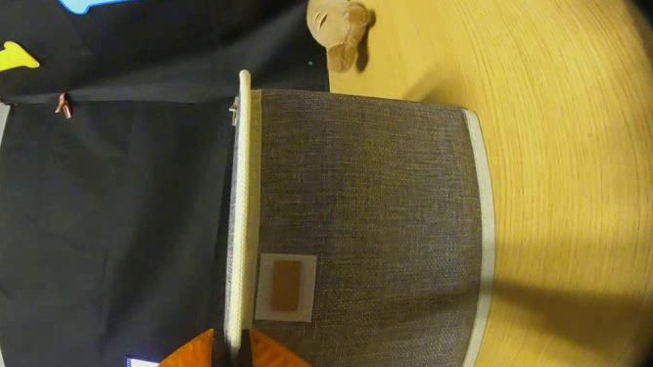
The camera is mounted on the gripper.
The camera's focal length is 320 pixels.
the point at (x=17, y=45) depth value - 550 mm
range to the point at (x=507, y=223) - 185 mm
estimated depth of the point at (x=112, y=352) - 806 mm
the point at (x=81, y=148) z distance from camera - 928 mm
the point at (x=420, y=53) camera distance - 292 mm
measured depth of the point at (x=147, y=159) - 948 mm
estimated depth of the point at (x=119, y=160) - 937 mm
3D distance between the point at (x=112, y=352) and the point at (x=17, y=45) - 1287 mm
